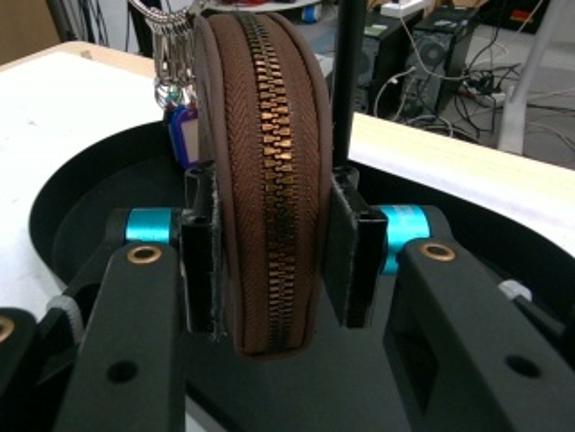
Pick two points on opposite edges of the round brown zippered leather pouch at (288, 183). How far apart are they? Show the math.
Actual size ≈ 2.7 cm
Edges: (218, 187), (329, 181)
Apparent size = √((329 - 218)² + (187 - 181)²) = 111 px
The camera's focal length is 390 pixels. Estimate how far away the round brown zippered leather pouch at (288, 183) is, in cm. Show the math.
Depth = focal length × actual size / apparent size = 390 × 2.7 / 111 = 9.5 cm
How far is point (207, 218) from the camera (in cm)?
8.5
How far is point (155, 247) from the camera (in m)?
0.077
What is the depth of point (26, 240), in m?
0.245
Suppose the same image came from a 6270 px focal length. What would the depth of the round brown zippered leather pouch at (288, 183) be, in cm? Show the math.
Depth = focal length × actual size / apparent size = 6270 × 2.7 / 111 = 152.5 cm
